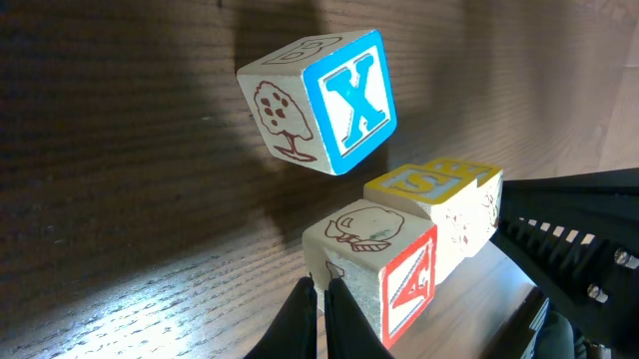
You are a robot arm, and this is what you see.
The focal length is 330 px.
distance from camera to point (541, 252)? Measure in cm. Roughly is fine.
14 centimeters

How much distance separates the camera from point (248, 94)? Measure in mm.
94 millimeters

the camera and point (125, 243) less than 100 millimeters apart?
yep

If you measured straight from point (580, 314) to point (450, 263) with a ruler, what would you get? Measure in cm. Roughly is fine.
7 centimeters

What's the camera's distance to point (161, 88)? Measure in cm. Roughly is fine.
8 centimeters

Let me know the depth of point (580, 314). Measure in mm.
132 millimeters

